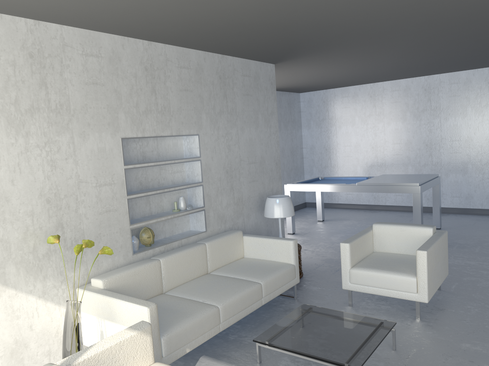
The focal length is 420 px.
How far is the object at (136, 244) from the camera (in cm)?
371.8
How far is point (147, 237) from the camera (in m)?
3.775
